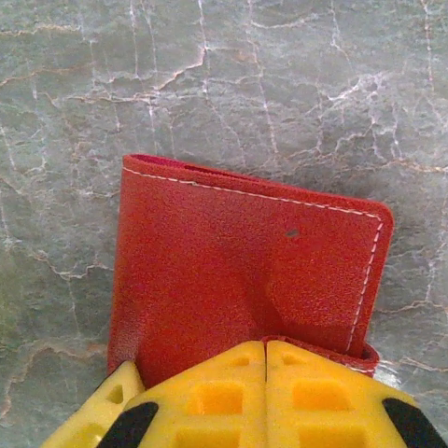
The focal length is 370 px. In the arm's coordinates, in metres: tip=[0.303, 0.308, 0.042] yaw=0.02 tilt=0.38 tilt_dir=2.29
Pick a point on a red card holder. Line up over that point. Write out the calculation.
Red card holder: at (231, 259)
Going straight down, the gripper lands at: (275, 340)
Error right in the image ≈ -0.013 m
Error up in the image ≈ 0.023 m
Image right, in the arm's axes = (cos(yaw), sin(yaw)) = (cos(0.02), sin(0.02)) = (1.000, 0.020)
Image up, in the arm's axes = (-sin(yaw), cos(yaw)) = (-0.020, 1.000)
Move = error right · image right + error up · image up = -0.013 · (1.000, 0.020) + 0.023 · (-0.020, 1.000) = (-0.013, 0.023) m
Target = tip + move = (0.303, 0.308) + (-0.013, 0.023) = (0.290, 0.331) m
Distance to move = √((-0.013)² + 0.023²) = 0.026 m
Lined up already (within 0.02 m)? 0.026 ≥ 0.02, so no
